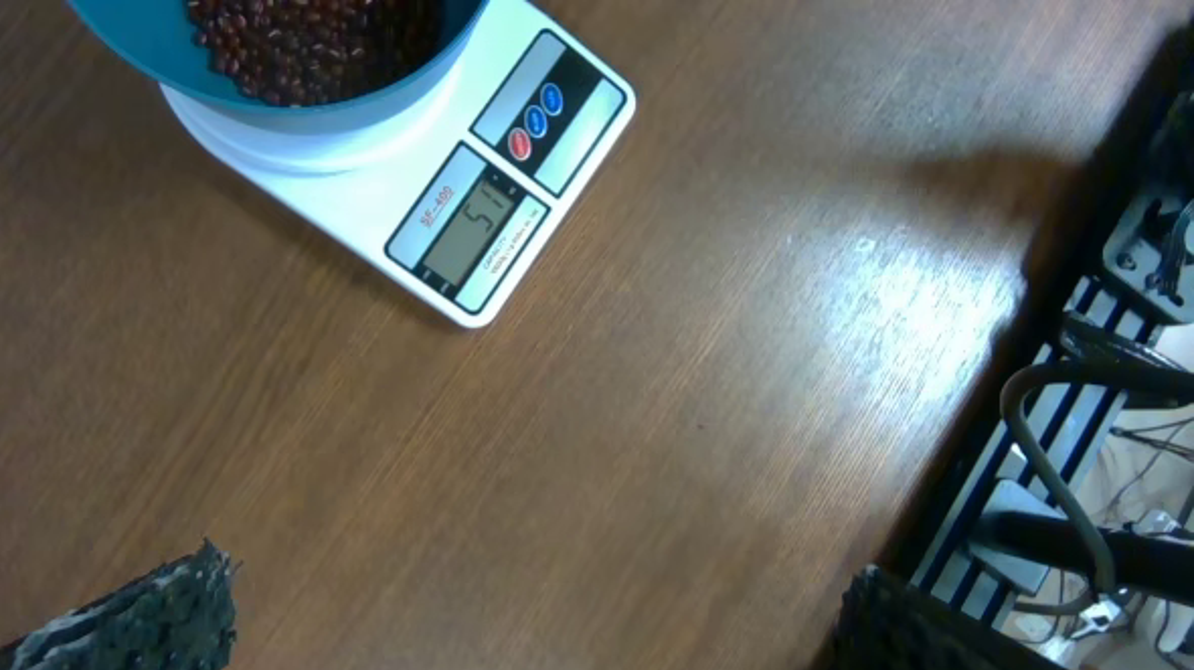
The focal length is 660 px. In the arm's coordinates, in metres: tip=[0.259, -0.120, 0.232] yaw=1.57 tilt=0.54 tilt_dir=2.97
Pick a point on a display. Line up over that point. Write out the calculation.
Display: at (480, 215)
Going straight down, the gripper lands at: (495, 465)
Gap right in the picture ≈ -0.010 m
Gap up in the picture ≈ 0.123 m
Picture right, in the arm's axes = (cos(yaw), sin(yaw)) = (cos(1.57), sin(1.57)) = (0.001, 1.000)
Picture up, in the arm's axes = (-sin(yaw), cos(yaw)) = (-1.000, 0.001)
Move = gap right * picture right + gap up * picture up = -0.010 * (0.001, 1.000) + 0.123 * (-1.000, 0.001) = (-0.123, -0.010) m
Goal = tip + move = (0.259, -0.120) + (-0.123, -0.010) = (0.136, -0.130) m
Distance to move = sqrt((-0.123)^2 + (-0.010)^2) = 0.123 m
Already lined up (within 0.02 m)? 0.123 >= 0.02, so no
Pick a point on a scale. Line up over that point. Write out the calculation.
Scale: at (440, 189)
Going straight down, the gripper lands at: (495, 465)
Gap right in the picture ≈ -0.030 m
Gap up in the picture ≈ 0.134 m
Picture right, in the arm's axes = (cos(yaw), sin(yaw)) = (cos(1.57), sin(1.57)) = (0.001, 1.000)
Picture up, in the arm's axes = (-sin(yaw), cos(yaw)) = (-1.000, 0.001)
Move = gap right * picture right + gap up * picture up = -0.030 * (0.001, 1.000) + 0.134 * (-1.000, 0.001) = (-0.134, -0.030) m
Goal = tip + move = (0.259, -0.120) + (-0.134, -0.030) = (0.125, -0.150) m
Distance to move = sqrt((-0.134)^2 + (-0.030)^2) = 0.137 m
Already lined up (within 0.02 m)? 0.137 >= 0.02, so no
